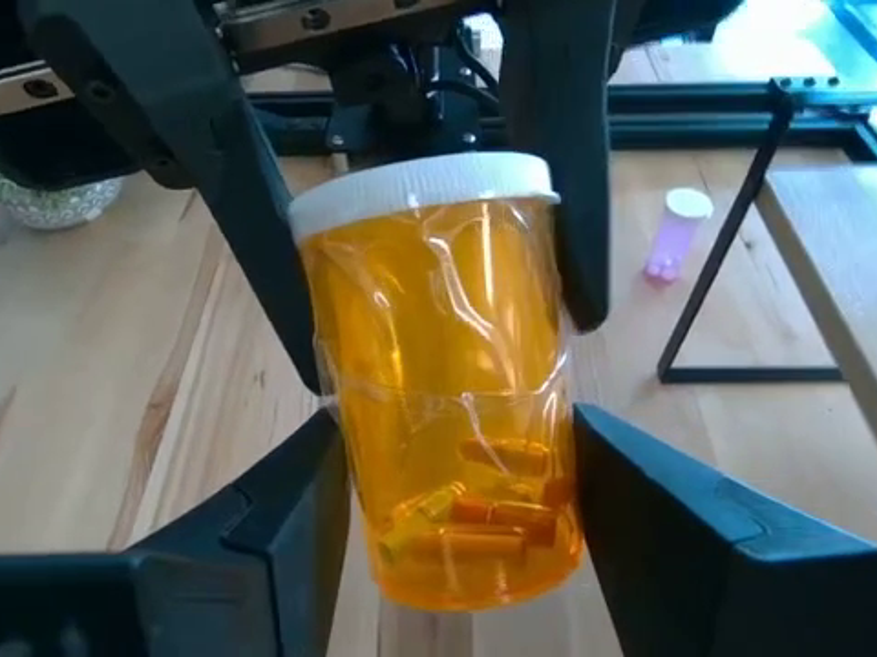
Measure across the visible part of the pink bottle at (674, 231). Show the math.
True size ≈ 6.7 cm
Edge pixels: (650, 280), (695, 191)
Size in pixels = √((695 − 650)² + (280 − 191)²) = 100 px
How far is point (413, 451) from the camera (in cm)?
9.0
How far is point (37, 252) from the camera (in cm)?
44.3
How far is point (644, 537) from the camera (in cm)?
7.5
